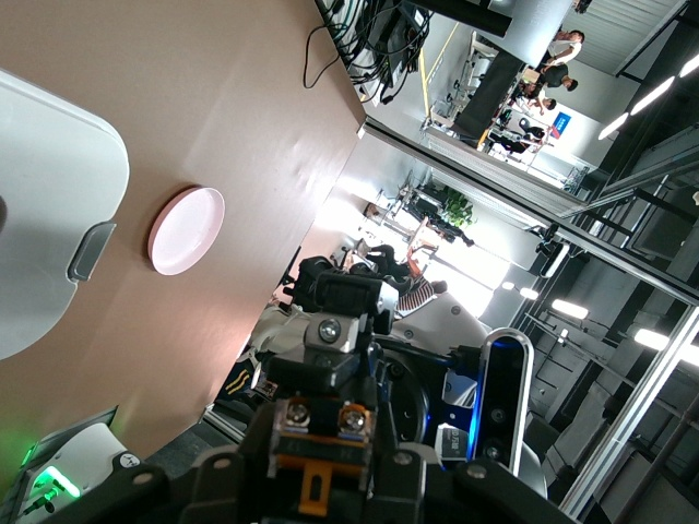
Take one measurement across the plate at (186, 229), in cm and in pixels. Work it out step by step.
Real size ≈ 18.6 cm
Edges: (155, 267), (217, 190)
Size in pixels = √((217 - 155)² + (267 - 190)²) = 99 px
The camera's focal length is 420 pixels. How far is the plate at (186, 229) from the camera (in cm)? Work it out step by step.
Distance from the camera = focal length · real size / size in pixels = 420 · 18.6 / 99 = 78.9 cm
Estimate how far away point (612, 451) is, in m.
1.243
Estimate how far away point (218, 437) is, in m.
1.558
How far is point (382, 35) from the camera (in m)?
1.114
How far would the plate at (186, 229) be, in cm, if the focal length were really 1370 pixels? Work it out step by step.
Distance from the camera = focal length · real size / size in pixels = 1370 · 18.6 / 99 = 257.4 cm
